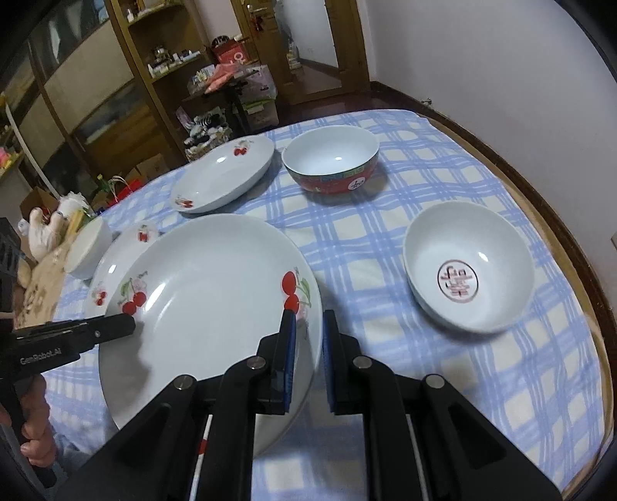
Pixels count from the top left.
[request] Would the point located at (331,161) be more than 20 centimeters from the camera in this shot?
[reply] Yes.
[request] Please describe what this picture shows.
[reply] A black gripper reaches over a table with a blue and white checked cloth, where white plates with cherry designs and white bowls are set out.
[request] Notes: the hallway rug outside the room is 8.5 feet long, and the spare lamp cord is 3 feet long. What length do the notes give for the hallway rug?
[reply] 8.5 feet
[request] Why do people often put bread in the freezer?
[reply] Freezing bread keeps it from going moldy or stale for much longer.
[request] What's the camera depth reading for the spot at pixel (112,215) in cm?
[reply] 43.5
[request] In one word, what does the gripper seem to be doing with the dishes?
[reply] Arranging
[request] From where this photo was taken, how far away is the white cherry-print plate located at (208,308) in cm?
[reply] 16.7
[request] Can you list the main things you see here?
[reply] Plates, bowls, checked tablecloth, gripper, shelves, door
